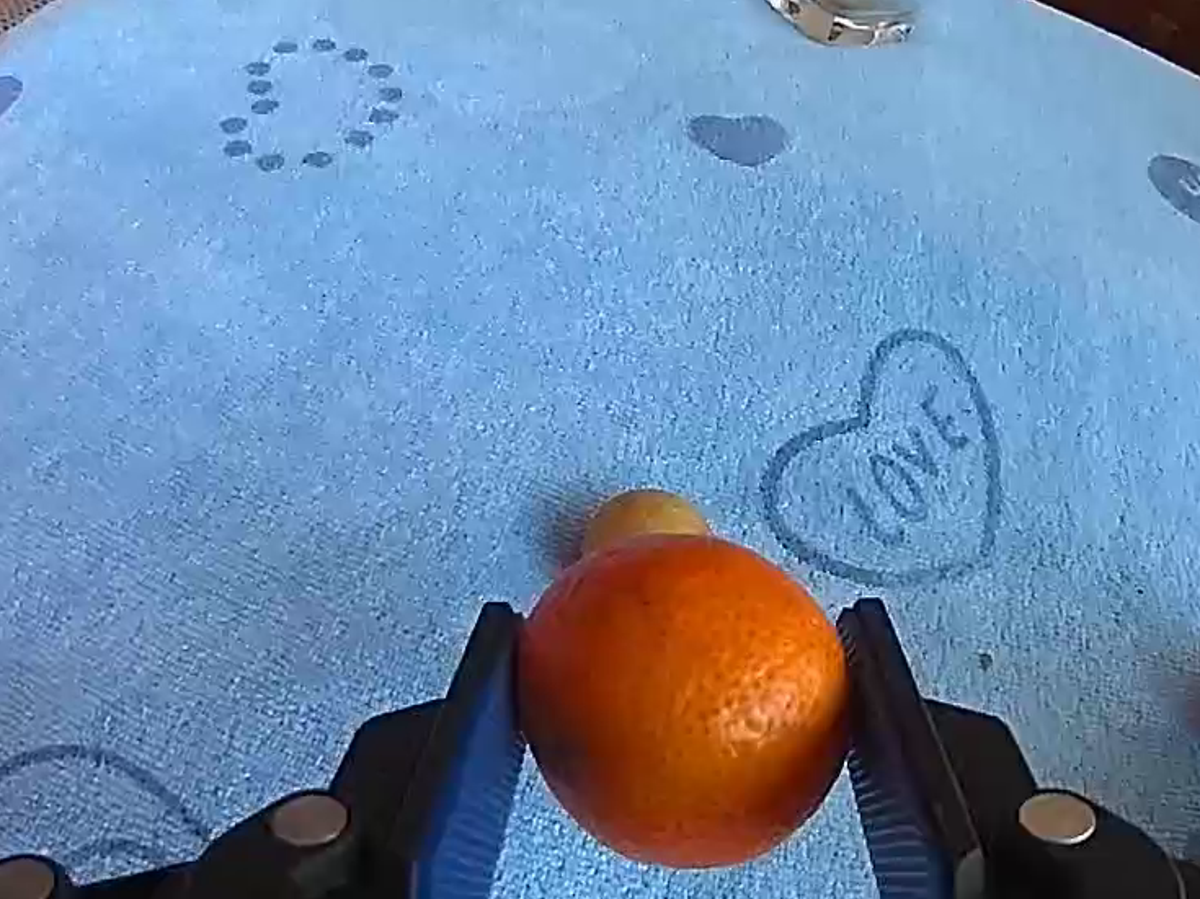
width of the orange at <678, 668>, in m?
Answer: 0.035 meters.
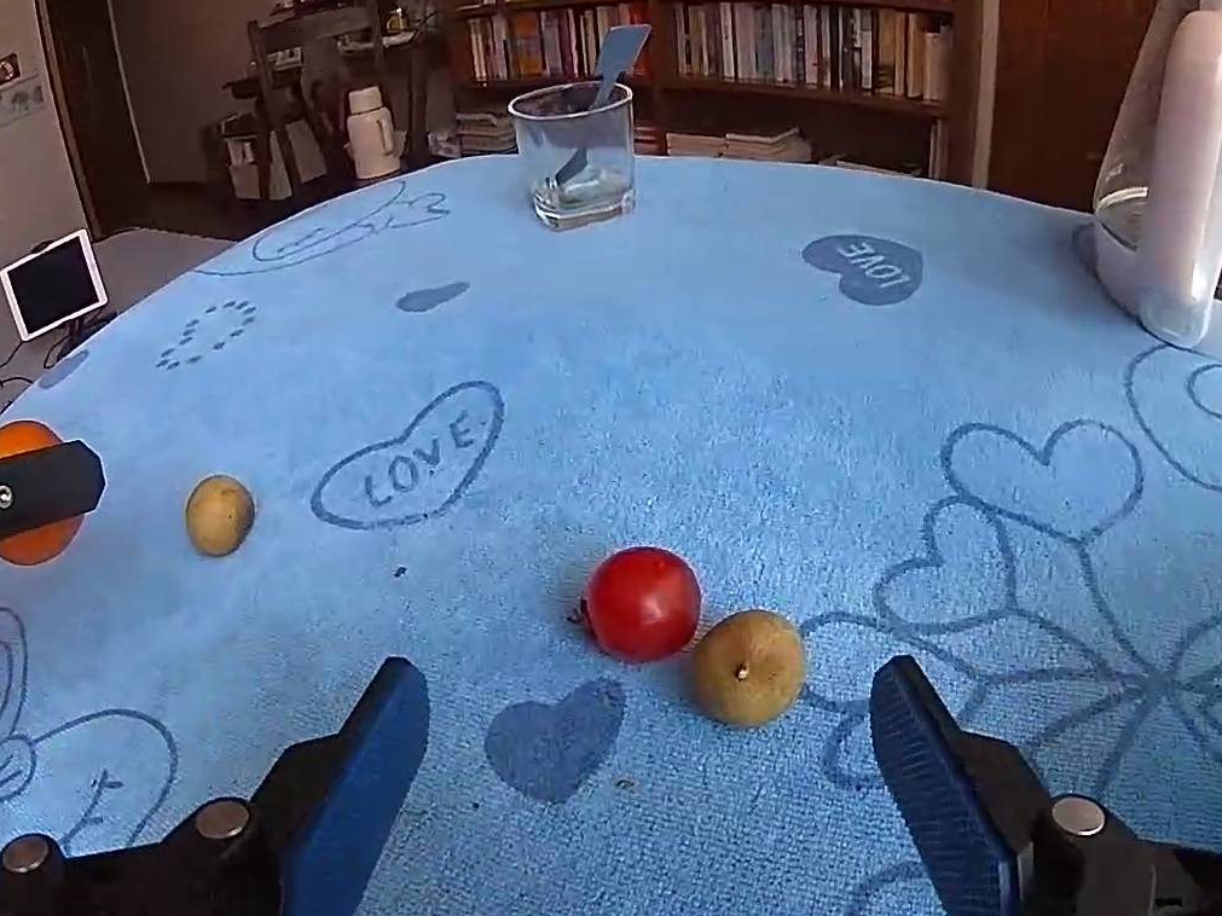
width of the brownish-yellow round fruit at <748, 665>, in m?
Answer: 0.026 meters.
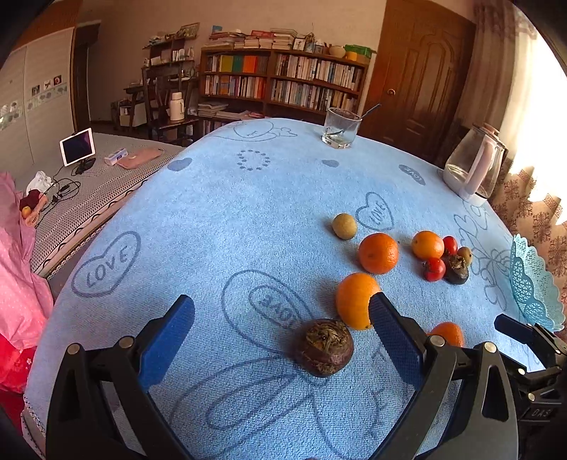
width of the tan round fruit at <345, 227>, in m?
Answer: 0.025 meters.
